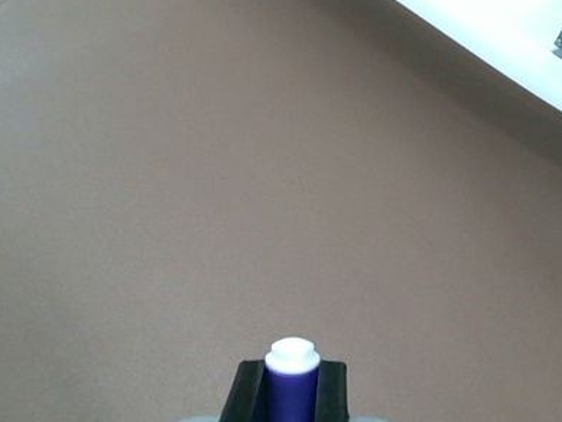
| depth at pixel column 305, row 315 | 12.9in. |
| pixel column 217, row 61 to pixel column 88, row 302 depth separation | 4.4in. |
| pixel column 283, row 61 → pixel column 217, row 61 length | 2.0in. |
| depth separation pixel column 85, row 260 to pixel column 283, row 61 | 4.1in. |
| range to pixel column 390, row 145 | 15.7in. |
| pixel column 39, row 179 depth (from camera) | 14.4in. |
